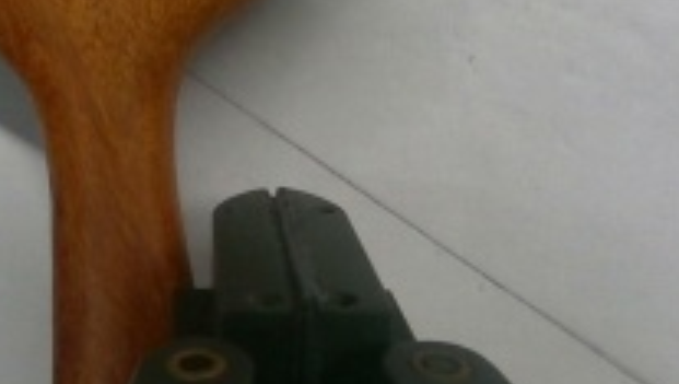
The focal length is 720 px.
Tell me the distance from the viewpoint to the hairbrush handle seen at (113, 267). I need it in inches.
3.0 inches from the camera.

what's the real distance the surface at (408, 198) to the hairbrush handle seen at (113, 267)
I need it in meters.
About 0.059 meters apart.

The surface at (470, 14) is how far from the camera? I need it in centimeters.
I'd say 12.6 centimeters.

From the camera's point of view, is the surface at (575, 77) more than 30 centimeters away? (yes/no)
No

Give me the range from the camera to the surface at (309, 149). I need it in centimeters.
Depth: 12.2 centimeters.

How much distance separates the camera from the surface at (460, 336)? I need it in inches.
4.8 inches, roughly.

